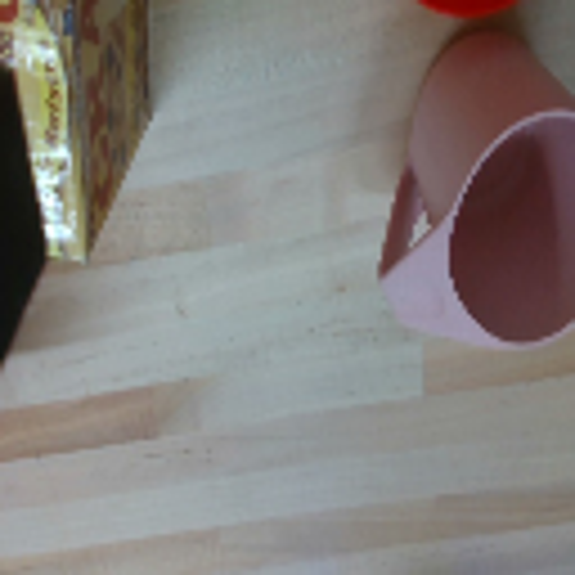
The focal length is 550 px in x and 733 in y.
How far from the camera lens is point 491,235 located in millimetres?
305

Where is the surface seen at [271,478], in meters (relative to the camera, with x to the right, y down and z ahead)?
(-0.012, 0.105, 0.406)

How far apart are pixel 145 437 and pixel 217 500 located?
0.07 metres

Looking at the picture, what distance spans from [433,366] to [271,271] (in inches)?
4.71

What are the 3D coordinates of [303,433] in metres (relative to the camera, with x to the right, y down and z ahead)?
(0.011, 0.078, 0.391)

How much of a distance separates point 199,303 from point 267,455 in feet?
0.34

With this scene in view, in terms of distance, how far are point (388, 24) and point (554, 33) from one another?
0.300 feet

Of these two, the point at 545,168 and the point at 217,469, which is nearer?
the point at 545,168

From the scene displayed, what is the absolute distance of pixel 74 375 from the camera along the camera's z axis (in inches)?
14.70

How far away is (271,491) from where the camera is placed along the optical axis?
41.0 centimetres

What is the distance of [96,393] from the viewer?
37.9 centimetres

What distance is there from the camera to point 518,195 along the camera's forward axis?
12.10 inches

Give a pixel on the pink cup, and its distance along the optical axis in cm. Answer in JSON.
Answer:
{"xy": [482, 226], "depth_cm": 31.1}

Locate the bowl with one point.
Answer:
(473, 6)

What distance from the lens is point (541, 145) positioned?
29.4 centimetres

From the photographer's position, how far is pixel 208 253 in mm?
344

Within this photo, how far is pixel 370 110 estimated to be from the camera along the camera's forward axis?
0.31 m
